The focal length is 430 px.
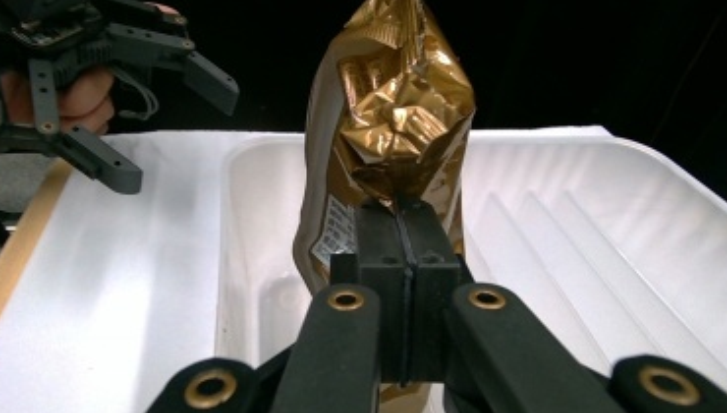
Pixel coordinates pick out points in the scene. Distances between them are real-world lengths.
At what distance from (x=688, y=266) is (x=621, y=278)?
0.110 feet

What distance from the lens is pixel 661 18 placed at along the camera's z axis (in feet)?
3.538

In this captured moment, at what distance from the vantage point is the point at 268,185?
212mm

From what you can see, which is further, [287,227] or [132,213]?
[132,213]

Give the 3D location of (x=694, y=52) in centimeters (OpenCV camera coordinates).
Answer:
(83.4, -38.9, 108.0)

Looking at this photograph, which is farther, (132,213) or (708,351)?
(132,213)

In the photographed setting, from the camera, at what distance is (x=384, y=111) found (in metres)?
0.098

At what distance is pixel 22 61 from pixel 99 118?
5.0 cm

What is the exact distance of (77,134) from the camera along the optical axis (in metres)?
0.209

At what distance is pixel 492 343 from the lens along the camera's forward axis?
0.061 metres

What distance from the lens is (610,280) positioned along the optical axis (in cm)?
25.1

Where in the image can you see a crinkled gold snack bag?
[391,124]

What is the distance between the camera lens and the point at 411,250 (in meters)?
0.085

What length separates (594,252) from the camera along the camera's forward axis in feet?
0.871

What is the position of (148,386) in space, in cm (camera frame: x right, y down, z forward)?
(-10.0, 8.3, 19.6)

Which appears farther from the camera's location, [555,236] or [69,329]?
[555,236]

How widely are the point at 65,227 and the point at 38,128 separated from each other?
0.084m

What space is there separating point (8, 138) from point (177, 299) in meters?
0.113
